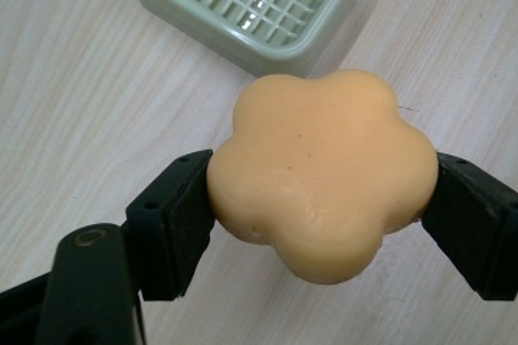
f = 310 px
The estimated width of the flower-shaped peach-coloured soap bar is 6 cm.
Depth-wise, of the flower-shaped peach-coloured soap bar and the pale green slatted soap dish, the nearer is the flower-shaped peach-coloured soap bar.
